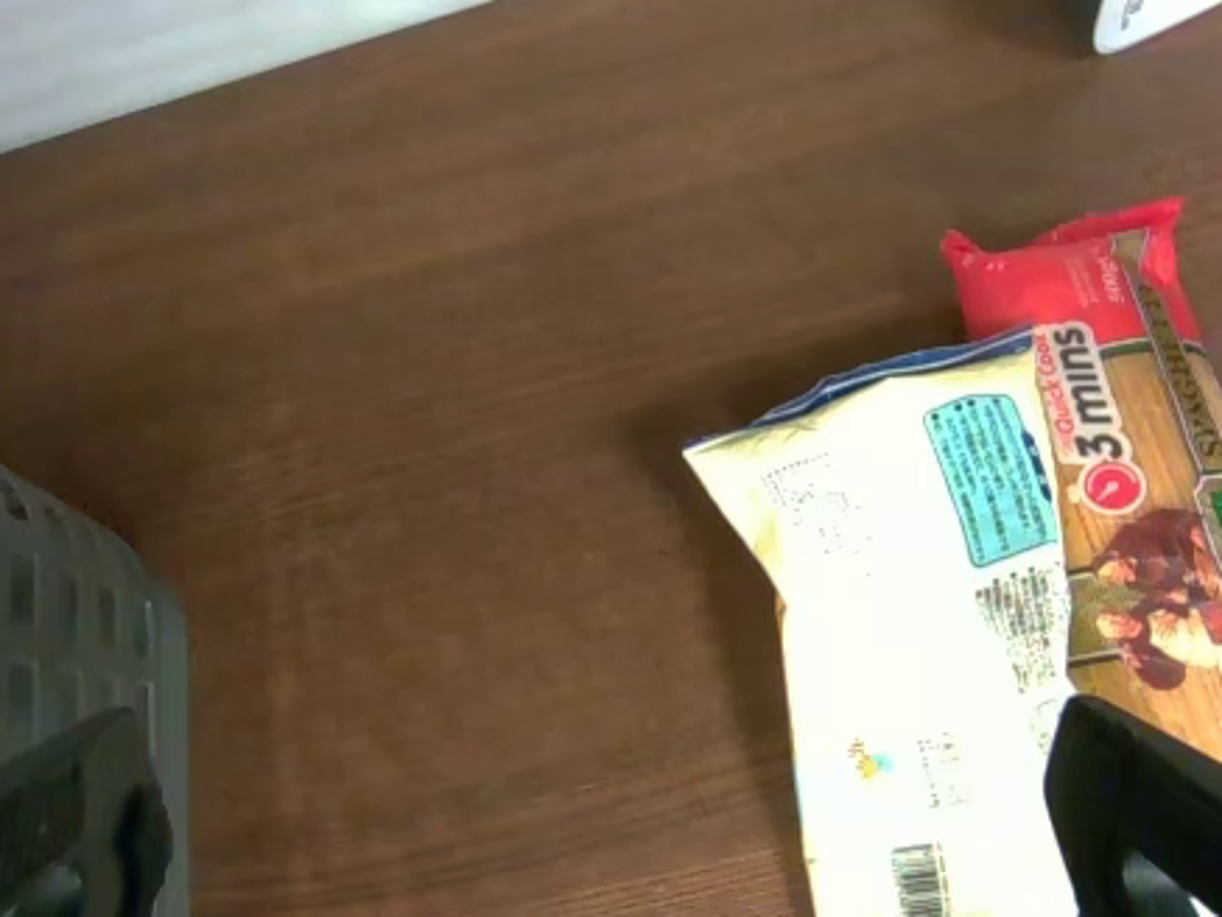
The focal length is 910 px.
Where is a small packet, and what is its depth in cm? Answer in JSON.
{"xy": [879, 485], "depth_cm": 32.5}
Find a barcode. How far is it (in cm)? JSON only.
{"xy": [918, 862], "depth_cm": 30.5}
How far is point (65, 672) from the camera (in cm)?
28.4
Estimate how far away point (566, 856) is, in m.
0.336
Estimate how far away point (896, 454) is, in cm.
32.8
